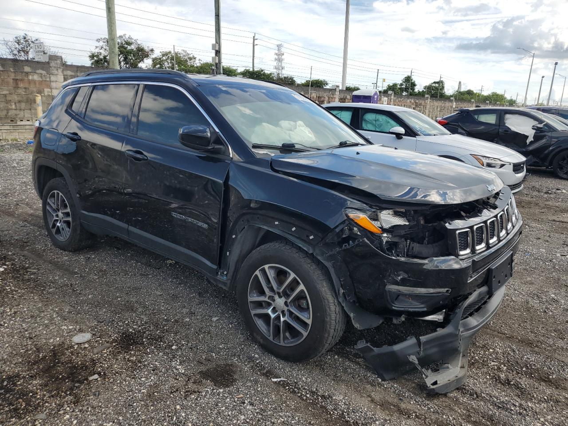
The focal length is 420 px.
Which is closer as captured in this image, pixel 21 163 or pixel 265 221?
pixel 265 221

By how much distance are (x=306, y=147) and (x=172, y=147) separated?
3.55 feet

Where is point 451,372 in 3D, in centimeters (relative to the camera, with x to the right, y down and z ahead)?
(102, 97, 257)

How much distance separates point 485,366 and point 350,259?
1.35 metres

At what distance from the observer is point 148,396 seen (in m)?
2.50

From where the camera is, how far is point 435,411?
246 centimetres

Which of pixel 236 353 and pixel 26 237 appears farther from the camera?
pixel 26 237

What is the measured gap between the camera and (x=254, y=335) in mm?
2996

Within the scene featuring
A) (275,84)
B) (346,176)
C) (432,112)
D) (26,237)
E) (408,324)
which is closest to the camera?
(346,176)

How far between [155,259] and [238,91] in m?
2.17

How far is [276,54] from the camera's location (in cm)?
6156

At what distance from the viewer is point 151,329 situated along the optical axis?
3252 mm

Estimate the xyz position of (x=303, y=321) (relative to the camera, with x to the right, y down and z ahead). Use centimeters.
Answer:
(13, 70, 272)

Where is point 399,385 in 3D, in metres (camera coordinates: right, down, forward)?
(0.74, 1.11, 2.70)

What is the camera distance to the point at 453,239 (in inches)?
94.5

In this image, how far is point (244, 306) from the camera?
300 centimetres

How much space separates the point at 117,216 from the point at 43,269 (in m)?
1.13

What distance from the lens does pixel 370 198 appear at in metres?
2.47

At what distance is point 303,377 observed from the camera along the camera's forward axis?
273 centimetres

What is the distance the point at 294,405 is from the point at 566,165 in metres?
11.1

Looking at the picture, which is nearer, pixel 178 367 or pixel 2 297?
pixel 178 367

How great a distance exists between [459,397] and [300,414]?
100cm

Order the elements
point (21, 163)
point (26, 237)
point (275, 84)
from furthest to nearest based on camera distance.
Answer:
point (21, 163) → point (26, 237) → point (275, 84)
